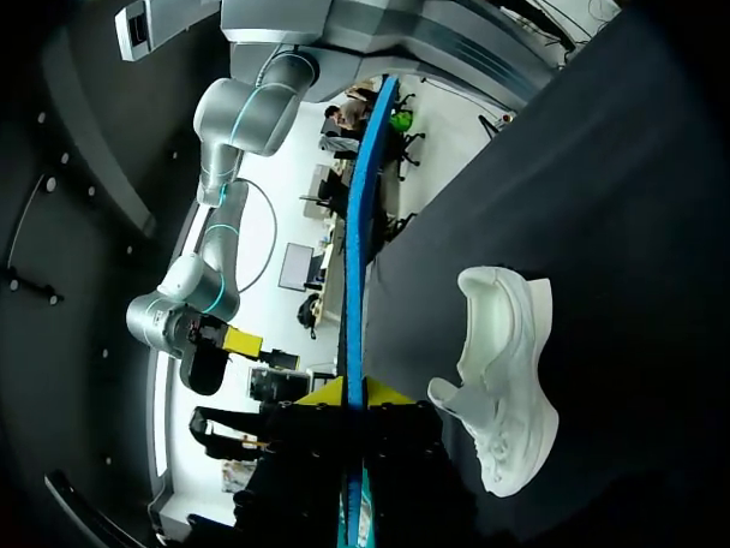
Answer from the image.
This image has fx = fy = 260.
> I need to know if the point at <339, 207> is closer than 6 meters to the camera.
Yep.
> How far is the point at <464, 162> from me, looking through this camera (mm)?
1772 millimeters.
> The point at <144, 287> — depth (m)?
2.216 meters.
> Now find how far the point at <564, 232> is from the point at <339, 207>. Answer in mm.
2475 millimeters.
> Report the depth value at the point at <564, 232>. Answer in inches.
9.8 inches.
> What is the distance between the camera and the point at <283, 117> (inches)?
14.2 inches.
